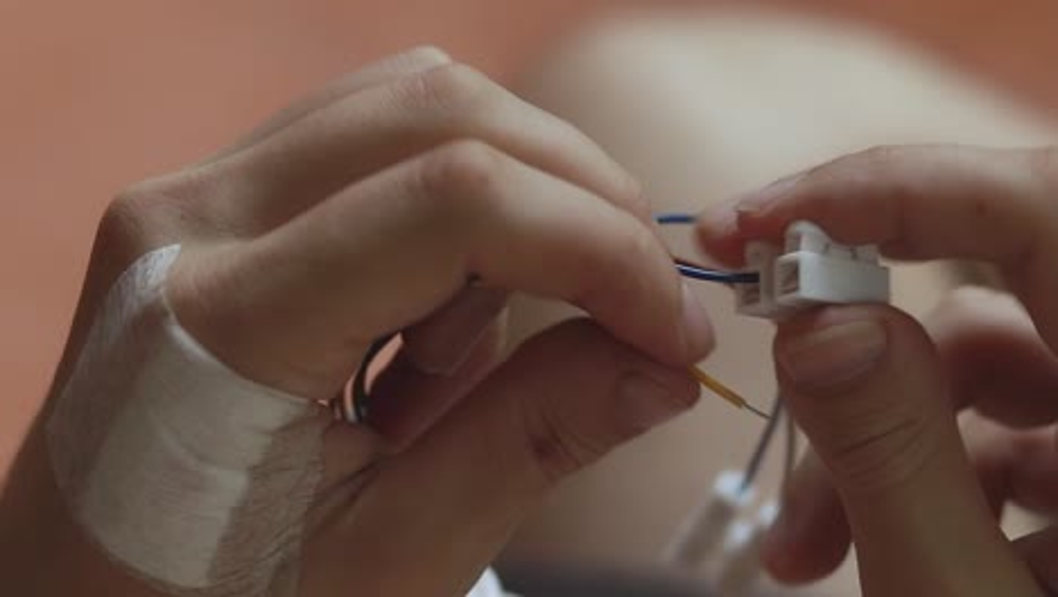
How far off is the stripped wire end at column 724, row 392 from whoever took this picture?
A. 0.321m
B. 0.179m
A
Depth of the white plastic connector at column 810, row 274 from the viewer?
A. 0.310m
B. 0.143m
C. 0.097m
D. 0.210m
A
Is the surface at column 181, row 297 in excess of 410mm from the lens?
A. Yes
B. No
B
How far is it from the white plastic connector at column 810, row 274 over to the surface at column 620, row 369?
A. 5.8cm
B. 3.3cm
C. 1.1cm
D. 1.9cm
B
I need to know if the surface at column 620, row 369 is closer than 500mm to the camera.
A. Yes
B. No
A
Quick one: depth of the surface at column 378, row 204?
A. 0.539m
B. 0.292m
B
